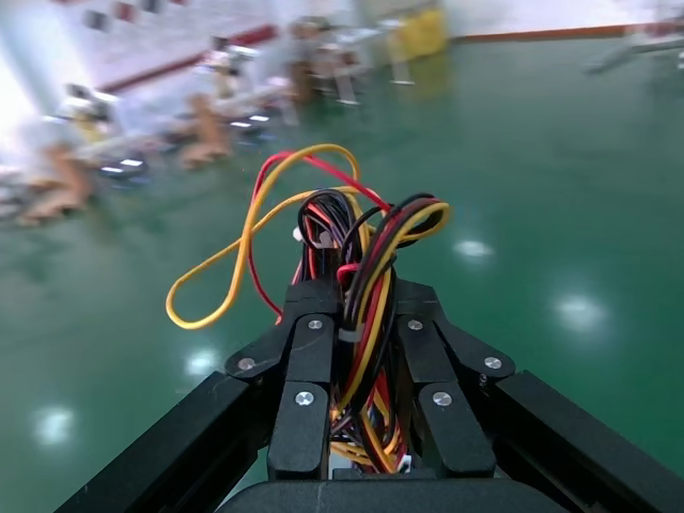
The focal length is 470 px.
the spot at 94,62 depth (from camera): 275.6 inches
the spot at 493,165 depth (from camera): 160.1 inches
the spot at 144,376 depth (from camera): 98.1 inches
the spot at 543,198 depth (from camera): 129.5 inches
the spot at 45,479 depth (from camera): 78.6 inches
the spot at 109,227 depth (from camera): 203.2 inches
